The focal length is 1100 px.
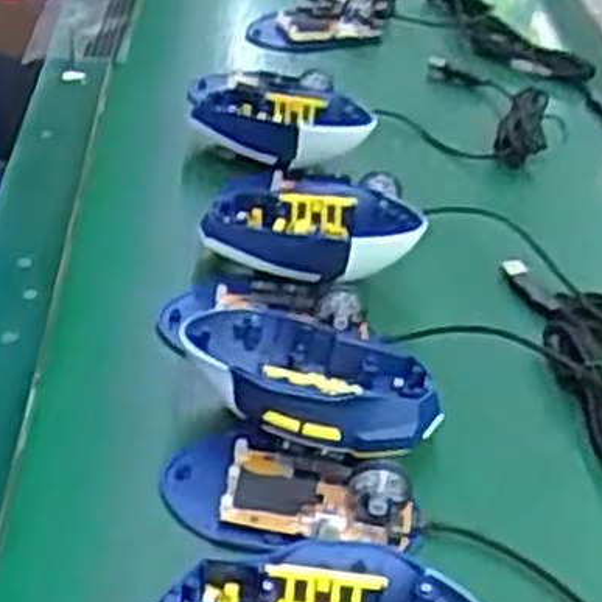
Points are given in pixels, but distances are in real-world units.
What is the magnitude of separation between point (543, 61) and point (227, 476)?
1.689 feet

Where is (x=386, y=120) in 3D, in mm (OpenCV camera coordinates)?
(57, -123, 768)

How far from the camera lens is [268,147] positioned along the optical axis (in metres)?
0.685

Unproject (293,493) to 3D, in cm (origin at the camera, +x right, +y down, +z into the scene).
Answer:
(-0.4, 8.4, 48.0)

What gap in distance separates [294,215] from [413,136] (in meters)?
0.171

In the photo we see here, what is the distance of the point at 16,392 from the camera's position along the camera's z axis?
0.520 meters

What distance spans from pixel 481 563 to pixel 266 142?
0.311m

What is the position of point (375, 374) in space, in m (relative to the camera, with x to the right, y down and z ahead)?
(0.034, 0.034, 0.528)

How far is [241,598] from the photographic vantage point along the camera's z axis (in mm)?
421

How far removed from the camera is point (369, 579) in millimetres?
417

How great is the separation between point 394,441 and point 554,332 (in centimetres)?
14.4

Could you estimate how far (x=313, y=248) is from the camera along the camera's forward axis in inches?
22.94

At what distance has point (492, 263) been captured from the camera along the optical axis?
65.5cm

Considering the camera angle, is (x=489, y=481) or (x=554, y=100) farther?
(x=554, y=100)

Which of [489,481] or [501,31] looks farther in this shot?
[501,31]

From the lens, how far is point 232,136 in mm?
696

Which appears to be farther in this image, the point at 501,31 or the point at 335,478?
the point at 501,31

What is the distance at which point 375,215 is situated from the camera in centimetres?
62.8

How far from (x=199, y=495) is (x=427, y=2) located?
2.030ft

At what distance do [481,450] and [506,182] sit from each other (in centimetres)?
26.6

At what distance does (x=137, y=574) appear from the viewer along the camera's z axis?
1.490 feet
